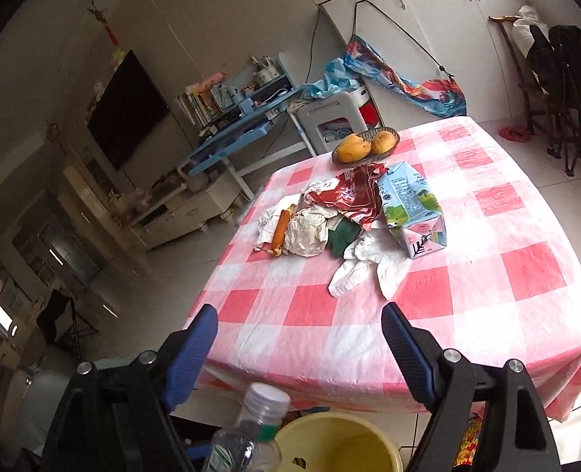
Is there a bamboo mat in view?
no
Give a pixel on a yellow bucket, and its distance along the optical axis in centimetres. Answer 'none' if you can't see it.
x=336, y=447, 37.0 cm
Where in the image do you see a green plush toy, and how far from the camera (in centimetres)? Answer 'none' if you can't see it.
none
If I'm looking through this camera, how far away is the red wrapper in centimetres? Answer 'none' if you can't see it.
30.8
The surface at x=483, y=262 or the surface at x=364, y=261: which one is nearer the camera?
surface at x=483, y=262
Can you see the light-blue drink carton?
yes
